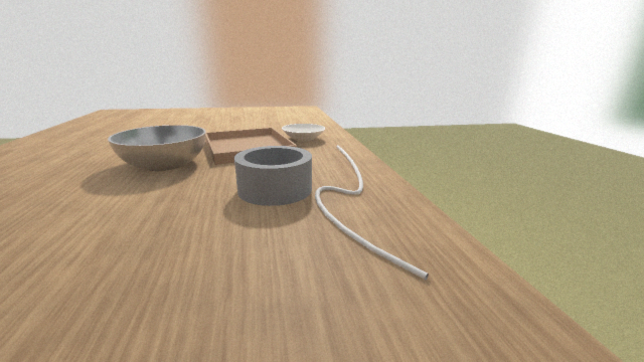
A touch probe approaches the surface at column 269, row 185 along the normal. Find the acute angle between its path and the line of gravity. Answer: Roughly 90°.
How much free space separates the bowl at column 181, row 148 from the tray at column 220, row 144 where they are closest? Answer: Roughly 0.6 inches.
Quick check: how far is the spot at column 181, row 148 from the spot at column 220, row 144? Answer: Roughly 6.7 inches.
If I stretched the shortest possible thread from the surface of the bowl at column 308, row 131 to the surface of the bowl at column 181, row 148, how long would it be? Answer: Roughly 6.6 inches.
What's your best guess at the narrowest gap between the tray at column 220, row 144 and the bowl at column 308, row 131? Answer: Roughly 0.3 inches.
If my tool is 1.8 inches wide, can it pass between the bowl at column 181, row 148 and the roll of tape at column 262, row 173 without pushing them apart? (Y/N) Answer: Y.
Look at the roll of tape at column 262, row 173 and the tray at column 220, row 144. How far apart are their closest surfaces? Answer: Roughly 3.5 inches.
